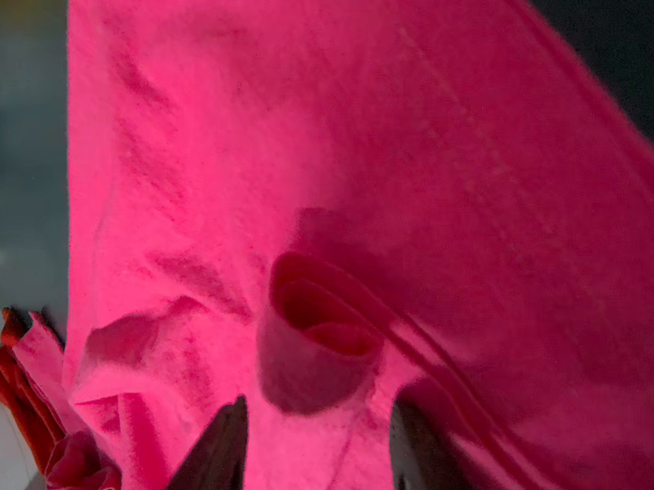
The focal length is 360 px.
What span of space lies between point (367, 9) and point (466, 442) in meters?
0.091

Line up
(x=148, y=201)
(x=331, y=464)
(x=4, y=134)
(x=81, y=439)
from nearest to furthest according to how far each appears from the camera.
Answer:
(x=331, y=464) → (x=148, y=201) → (x=4, y=134) → (x=81, y=439)

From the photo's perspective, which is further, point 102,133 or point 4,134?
point 4,134

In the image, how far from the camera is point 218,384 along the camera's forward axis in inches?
5.86

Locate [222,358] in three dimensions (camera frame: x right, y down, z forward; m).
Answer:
(-0.042, 0.042, 0.144)

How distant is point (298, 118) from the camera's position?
0.290 ft

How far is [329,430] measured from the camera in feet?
0.342

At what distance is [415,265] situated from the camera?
0.087 m

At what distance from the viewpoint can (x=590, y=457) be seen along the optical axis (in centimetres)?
7.9

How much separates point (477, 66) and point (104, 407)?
10.71 inches

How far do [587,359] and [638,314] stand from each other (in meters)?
0.012

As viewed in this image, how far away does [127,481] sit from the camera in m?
0.227

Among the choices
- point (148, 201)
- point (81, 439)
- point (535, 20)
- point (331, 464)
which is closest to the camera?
point (535, 20)

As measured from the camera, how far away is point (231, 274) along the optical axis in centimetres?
12.5

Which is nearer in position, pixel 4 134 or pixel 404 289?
pixel 404 289

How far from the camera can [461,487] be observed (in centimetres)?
7.3

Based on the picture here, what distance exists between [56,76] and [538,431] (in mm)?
229

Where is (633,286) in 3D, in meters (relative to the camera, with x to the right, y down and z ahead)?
(0.053, 0.007, 0.067)

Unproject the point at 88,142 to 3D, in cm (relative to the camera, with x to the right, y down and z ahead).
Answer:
(-11.0, -4.4, 15.6)

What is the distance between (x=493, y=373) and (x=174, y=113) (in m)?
0.111

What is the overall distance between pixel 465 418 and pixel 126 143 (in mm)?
130

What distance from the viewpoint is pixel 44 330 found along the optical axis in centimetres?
35.0
